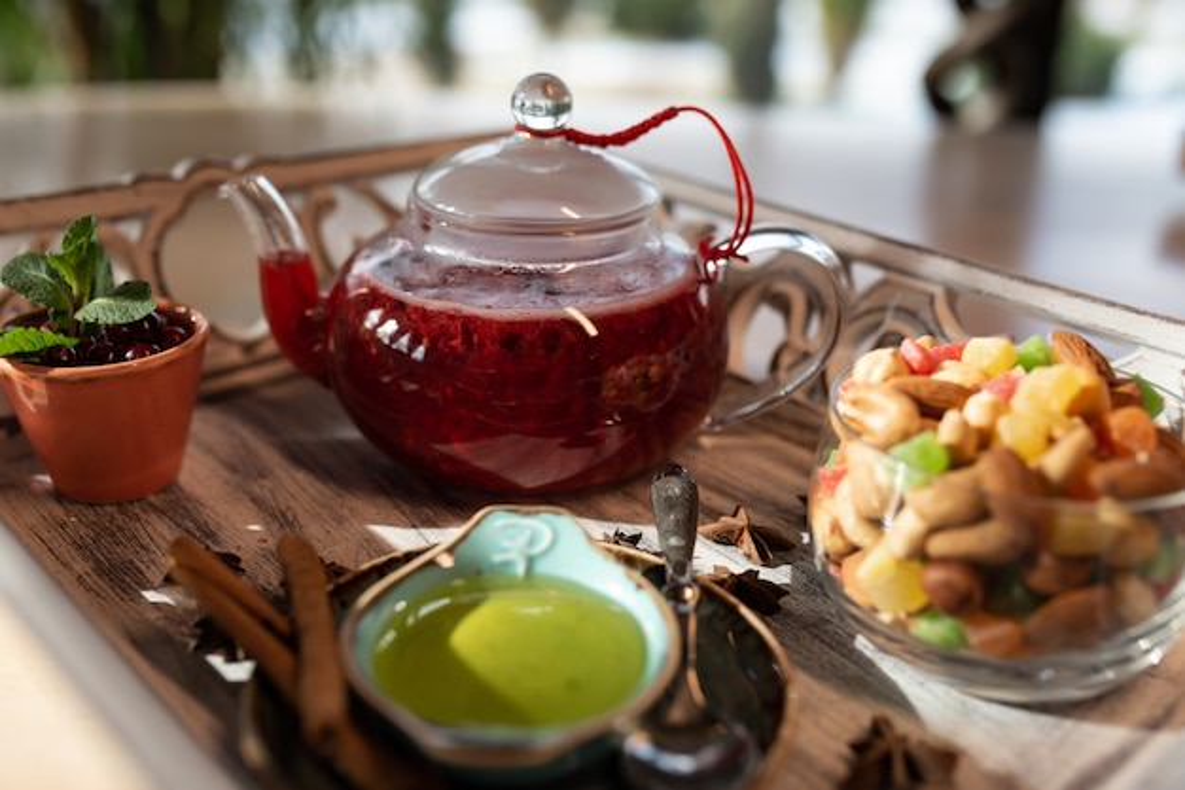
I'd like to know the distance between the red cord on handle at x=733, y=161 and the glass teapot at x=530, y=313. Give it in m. 0.094 m
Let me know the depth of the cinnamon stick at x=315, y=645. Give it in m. 0.477 m
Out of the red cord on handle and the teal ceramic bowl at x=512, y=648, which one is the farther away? the red cord on handle
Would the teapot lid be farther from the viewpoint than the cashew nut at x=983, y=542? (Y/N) Y
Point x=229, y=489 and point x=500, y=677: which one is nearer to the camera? point x=500, y=677
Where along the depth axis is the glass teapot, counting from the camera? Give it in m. 0.564 m
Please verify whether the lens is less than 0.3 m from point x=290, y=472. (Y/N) N
